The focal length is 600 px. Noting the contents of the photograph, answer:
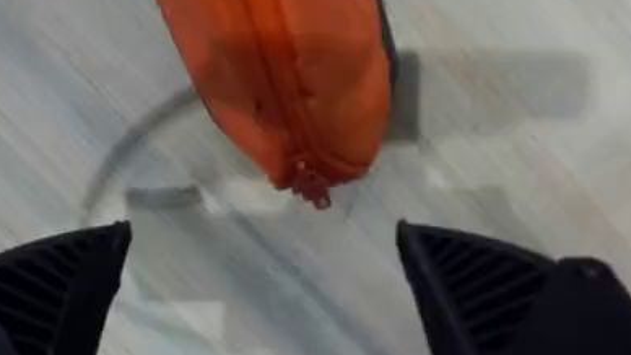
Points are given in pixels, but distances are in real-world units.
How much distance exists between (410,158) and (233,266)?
10.3 cm

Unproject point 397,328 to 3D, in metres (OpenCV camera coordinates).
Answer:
(0.042, 0.078, 0.312)

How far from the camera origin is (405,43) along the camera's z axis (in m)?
0.279

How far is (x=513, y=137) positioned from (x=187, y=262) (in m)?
0.170

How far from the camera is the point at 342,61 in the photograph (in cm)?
21.2

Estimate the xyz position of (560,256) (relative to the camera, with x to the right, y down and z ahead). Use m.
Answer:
(0.121, 0.039, 0.308)

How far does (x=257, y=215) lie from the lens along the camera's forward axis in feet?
0.968

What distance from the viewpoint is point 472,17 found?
0.913 feet

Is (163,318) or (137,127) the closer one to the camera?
(137,127)

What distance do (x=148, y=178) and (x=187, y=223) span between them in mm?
30

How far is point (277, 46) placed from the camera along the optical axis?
0.191 m

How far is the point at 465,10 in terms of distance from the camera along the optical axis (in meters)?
0.278

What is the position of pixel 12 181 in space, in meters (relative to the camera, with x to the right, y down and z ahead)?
(-0.152, 0.002, 0.285)

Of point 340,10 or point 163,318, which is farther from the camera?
point 163,318

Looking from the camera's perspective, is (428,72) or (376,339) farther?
(376,339)

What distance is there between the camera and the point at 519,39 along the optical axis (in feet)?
0.924

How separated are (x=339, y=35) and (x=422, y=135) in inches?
3.72

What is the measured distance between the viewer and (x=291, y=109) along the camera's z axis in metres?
0.201

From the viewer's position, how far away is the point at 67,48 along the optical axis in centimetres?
27.2

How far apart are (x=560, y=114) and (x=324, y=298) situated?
0.471ft

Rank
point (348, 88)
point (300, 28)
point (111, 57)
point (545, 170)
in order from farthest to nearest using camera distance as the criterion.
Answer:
point (545, 170) → point (111, 57) → point (348, 88) → point (300, 28)

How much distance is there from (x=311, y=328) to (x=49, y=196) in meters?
0.150

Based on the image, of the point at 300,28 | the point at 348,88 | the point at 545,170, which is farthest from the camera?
the point at 545,170
